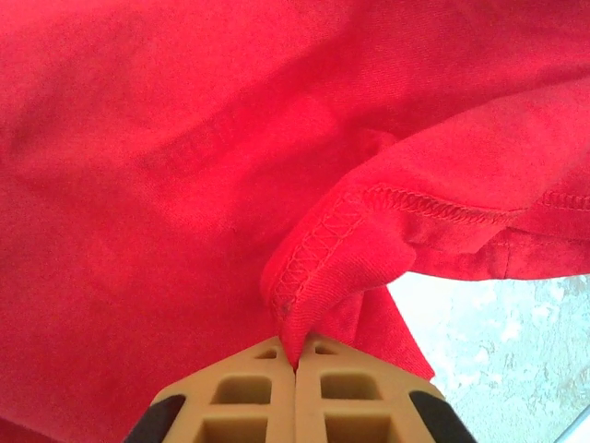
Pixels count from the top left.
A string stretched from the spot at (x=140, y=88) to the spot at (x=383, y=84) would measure 8.9 cm.
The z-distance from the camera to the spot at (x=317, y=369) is 7.2 cm.
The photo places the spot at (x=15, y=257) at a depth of 11.5 cm.
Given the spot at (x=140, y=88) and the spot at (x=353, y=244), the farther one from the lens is the spot at (x=140, y=88).
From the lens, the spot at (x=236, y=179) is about 12.5 cm away.
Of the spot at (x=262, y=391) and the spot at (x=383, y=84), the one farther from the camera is the spot at (x=383, y=84).
